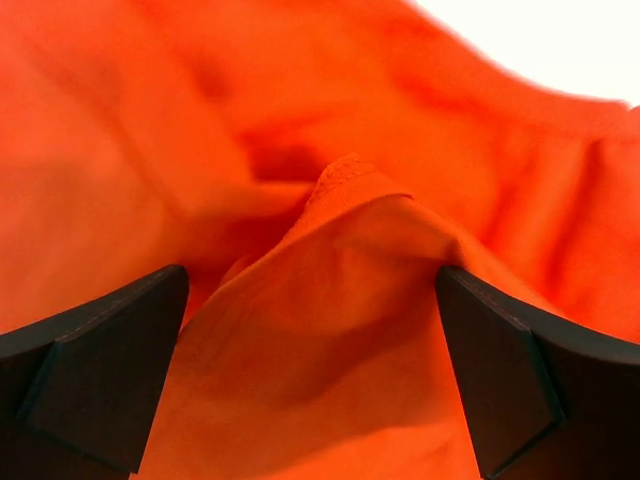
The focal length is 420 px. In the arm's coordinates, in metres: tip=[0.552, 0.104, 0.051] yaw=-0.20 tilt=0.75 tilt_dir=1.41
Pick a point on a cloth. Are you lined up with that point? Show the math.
Cloth: at (270, 129)
Going straight down, the gripper lands at: (310, 268)
Error right in the image: about -0.017 m
Error up in the image: about 0.051 m
Image right, in the arm's axes = (cos(yaw), sin(yaw)) = (cos(-0.20), sin(-0.20)) = (0.980, -0.199)
Image up, in the arm's axes = (-sin(yaw), cos(yaw)) = (0.199, 0.980)
Move = error right * image right + error up * image up = -0.017 * (0.980, -0.199) + 0.051 * (0.199, 0.980) = (-0.007, 0.053) m
Target = tip + move = (0.552, 0.104) + (-0.007, 0.053) = (0.545, 0.157) m
Length of the move = sqrt((-0.007)^2 + 0.053^2) = 0.053 m
Lined up (within 0.02 m)? 0.053 >= 0.02, so no
